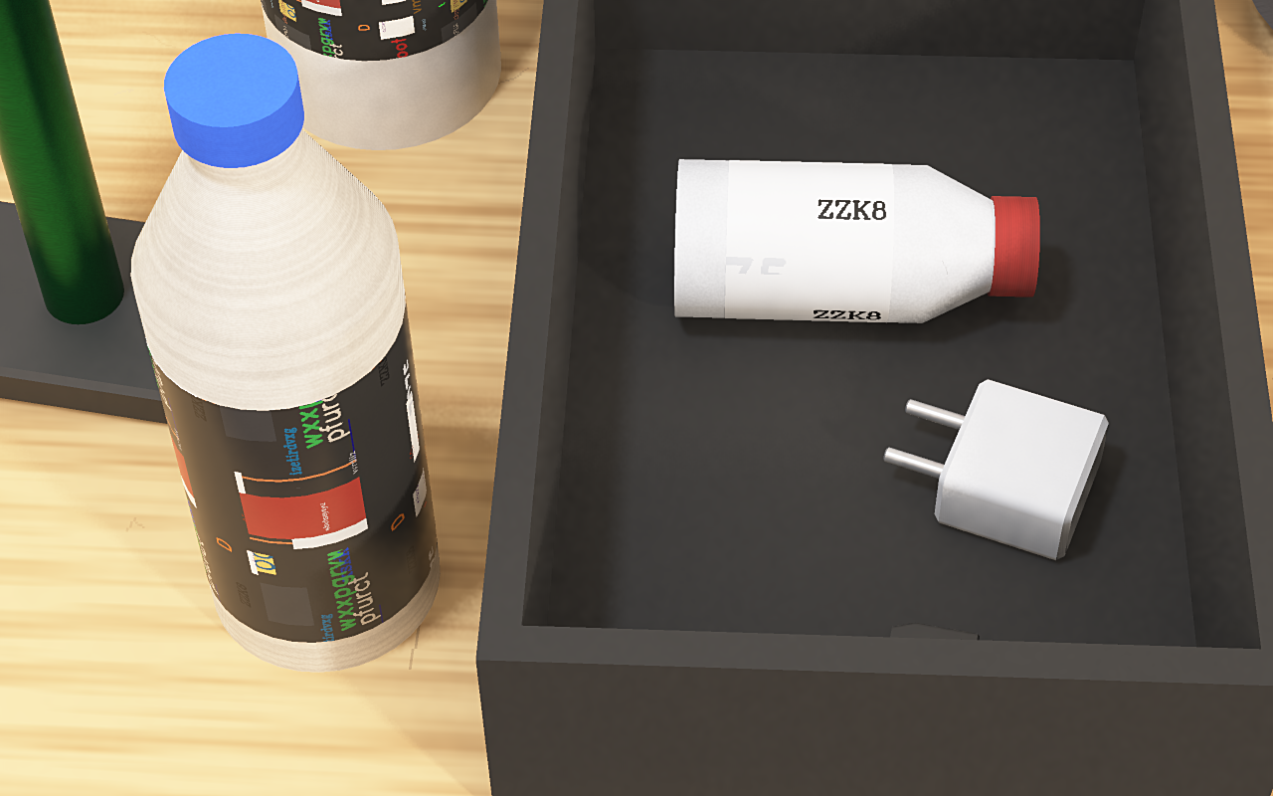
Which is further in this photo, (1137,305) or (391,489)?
(1137,305)

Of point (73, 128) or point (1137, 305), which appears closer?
point (73, 128)

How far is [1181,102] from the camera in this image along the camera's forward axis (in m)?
0.748

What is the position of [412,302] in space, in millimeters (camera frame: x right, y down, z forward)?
(-69, -29, 785)

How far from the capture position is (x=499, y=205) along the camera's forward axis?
2.658ft

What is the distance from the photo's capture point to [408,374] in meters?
0.641

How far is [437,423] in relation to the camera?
2.477 feet

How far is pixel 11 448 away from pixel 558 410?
0.543ft

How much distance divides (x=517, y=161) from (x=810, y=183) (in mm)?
119

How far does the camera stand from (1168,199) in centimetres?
76.6

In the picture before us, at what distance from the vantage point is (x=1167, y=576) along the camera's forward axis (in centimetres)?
71.3

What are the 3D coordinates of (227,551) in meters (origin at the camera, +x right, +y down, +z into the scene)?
(-0.108, 0.040, 0.666)

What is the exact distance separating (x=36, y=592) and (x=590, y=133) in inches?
9.26

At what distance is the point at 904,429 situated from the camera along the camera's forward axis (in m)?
0.747

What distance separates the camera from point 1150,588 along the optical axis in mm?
711

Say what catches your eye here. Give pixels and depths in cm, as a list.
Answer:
- bottle (843, 242): 73.8 cm

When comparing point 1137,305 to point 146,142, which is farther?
point 146,142

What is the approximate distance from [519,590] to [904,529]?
14.4cm
